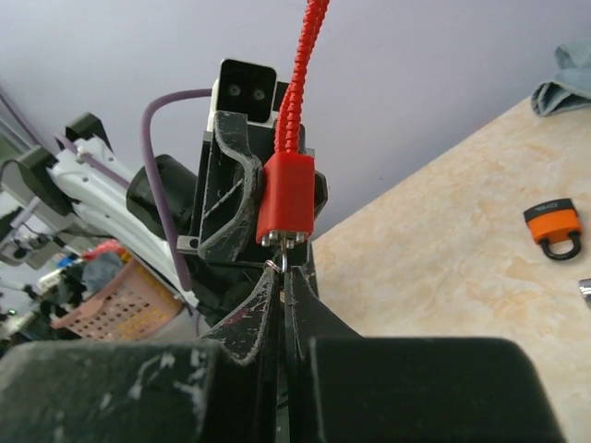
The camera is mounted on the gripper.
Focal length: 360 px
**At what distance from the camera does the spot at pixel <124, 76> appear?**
approx. 63.7 centimetres

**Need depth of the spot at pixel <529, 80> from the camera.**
approx. 65.4 centimetres

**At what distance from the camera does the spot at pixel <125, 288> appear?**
approx. 79.5 centimetres

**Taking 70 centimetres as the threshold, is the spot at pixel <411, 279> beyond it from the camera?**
no

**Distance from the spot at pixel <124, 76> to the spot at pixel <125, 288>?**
approx. 44.1 centimetres

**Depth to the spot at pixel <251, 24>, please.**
approx. 60.5 centimetres

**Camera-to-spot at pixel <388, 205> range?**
approx. 63.7 centimetres

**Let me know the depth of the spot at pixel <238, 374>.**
approx. 4.0 centimetres

